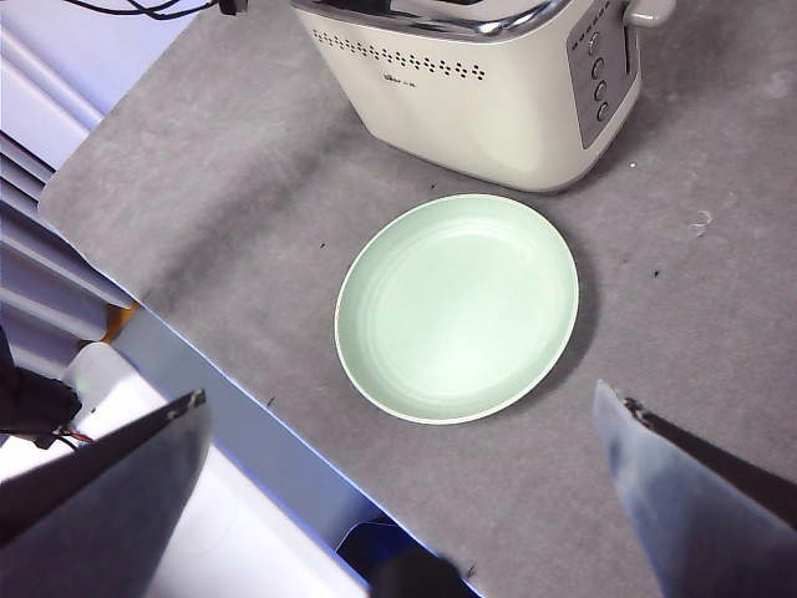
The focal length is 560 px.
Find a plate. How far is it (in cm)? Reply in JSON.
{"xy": [458, 307], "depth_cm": 45.6}
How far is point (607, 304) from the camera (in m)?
0.414
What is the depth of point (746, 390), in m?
0.357
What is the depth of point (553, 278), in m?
0.426
